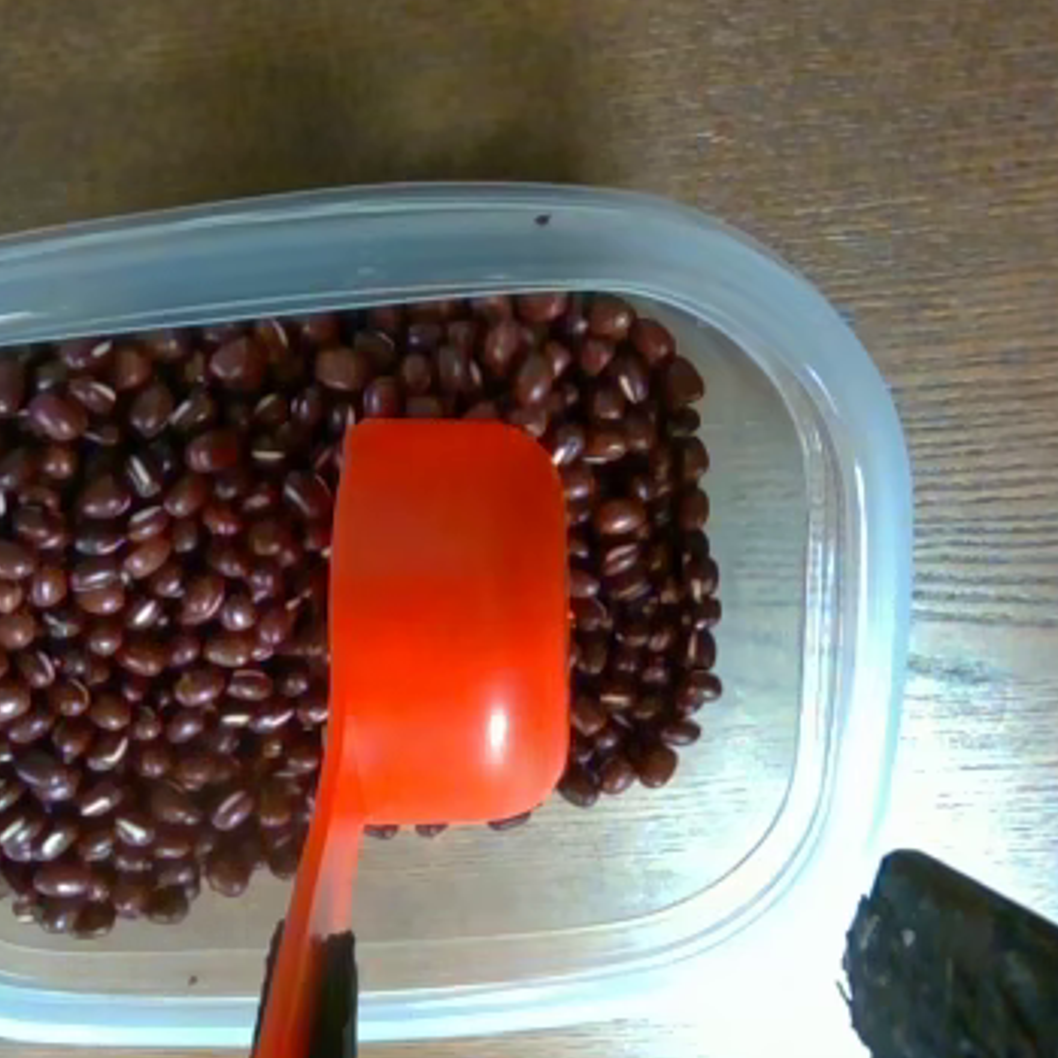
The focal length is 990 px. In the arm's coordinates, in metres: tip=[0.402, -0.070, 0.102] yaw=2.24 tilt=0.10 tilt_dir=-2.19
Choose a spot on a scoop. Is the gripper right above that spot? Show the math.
Scoop: pixel (450, 519)
Spot straight below the gripper: (404, 724)
Gap right in the picture ≈ 0.006 m
Gap up in the picture ≈ 0.025 m
Picture right, in the arm's axes = (cos(yaw), sin(yaw)) = (cos(2.24), sin(2.24)) = (-0.620, 0.784)
Picture up, in the arm's axes = (-sin(yaw), cos(yaw)) = (-0.784, -0.620)
Move = gap right * picture right + gap up * picture up = 0.006 * (-0.620, 0.784) + 0.025 * (-0.784, -0.620) = (-0.023, -0.011) m
Goal = tip + move = (0.402, -0.070) + (-0.023, -0.011) = (0.379, -0.081) m
Length of the move = sqrt((-0.023)^2 + (-0.011)^2) = 0.025 m
Lined up (within 0.02 m)? 0.025 >= 0.02, so no
